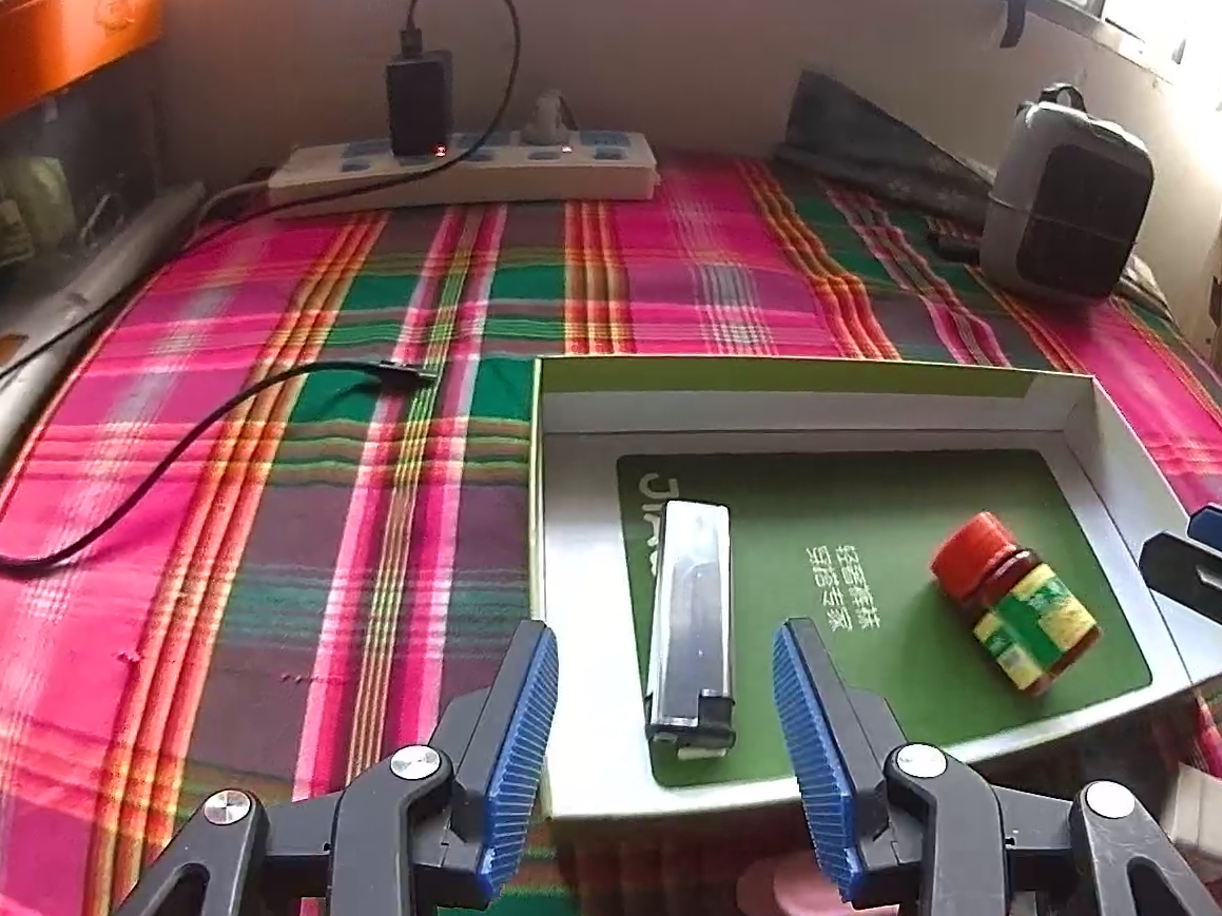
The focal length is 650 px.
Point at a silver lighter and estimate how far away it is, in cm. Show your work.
Pixel: (690, 618)
Endpoints: (652, 629), (731, 629)
Apparent size = 731 - 652 = 79 px
Actual size ≈ 2.2 cm
Depth = focal length · actual size / apparent size = 650 · 2.2 / 79 = 18.1 cm
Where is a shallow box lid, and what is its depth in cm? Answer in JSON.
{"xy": [811, 386], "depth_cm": 23.1}
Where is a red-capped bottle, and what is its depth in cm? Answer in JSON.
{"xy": [1016, 605], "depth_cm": 17.2}
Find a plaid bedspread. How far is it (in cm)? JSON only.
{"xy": [241, 554], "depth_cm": 18.2}
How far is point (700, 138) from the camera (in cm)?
47.0
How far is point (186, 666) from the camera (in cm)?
15.2
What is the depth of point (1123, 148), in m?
0.297
